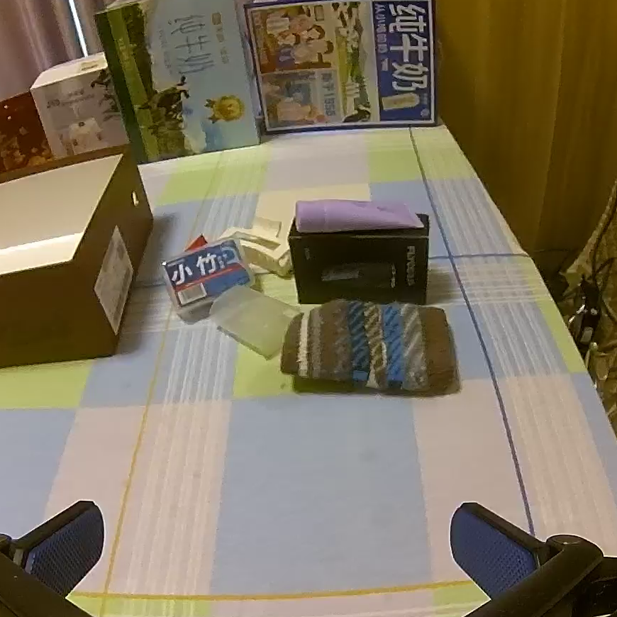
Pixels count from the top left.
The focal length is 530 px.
To fill a windowsill from end to end, which would you need a smaller number of, the striped knitted sock near x=386, y=347 or the brown cardboard box near x=56, y=271?
The brown cardboard box.
Would you advise leaving a bigger empty area for the striped knitted sock near x=386, y=347 than for the brown cardboard box near x=56, y=271 on a desk?
No.
Which way should the camera pan to bring the brown cardboard box near x=56, y=271 to the middle of the frame: left or right?
Left.
